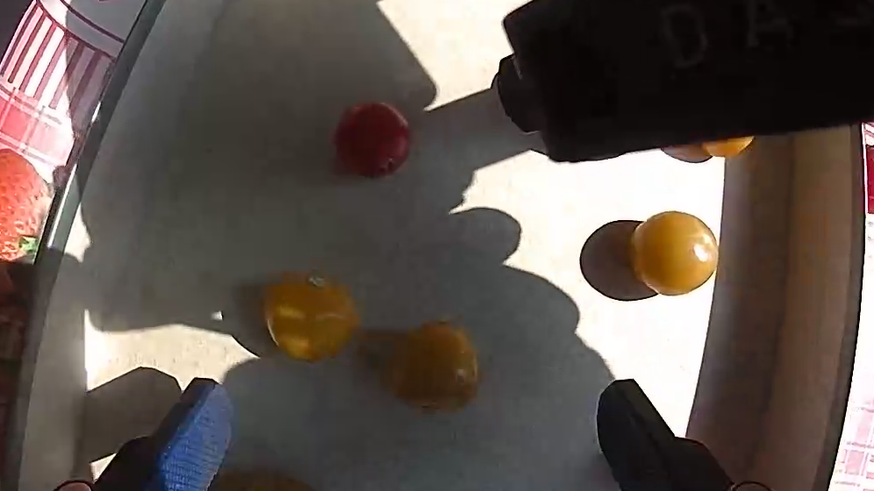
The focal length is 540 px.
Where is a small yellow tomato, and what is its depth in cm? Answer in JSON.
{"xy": [312, 318], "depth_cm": 12.6}
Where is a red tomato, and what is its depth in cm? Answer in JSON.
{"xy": [371, 136], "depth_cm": 13.7}
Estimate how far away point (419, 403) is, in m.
0.126
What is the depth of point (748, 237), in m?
0.148
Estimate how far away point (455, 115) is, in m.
0.156
